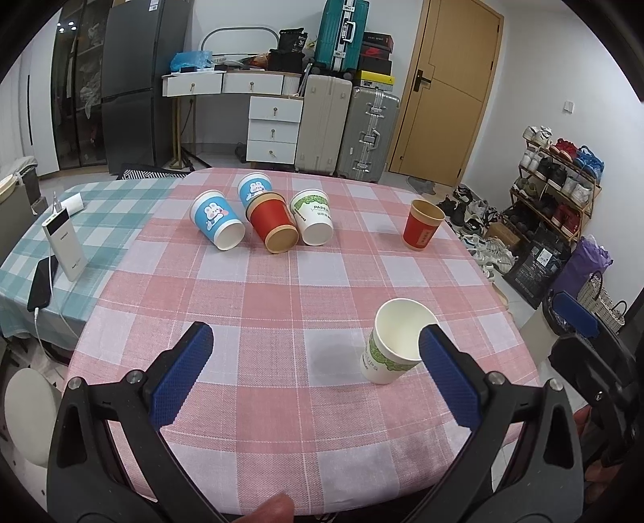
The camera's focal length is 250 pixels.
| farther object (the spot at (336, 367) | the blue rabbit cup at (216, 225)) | blue rabbit cup at (216, 225) |
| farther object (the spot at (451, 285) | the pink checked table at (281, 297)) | spot at (451, 285) |
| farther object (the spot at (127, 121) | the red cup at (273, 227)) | spot at (127, 121) |
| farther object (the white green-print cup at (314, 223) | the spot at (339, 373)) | white green-print cup at (314, 223) |
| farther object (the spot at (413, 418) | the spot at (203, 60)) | spot at (203, 60) |
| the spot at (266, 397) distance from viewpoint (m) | 0.22 |
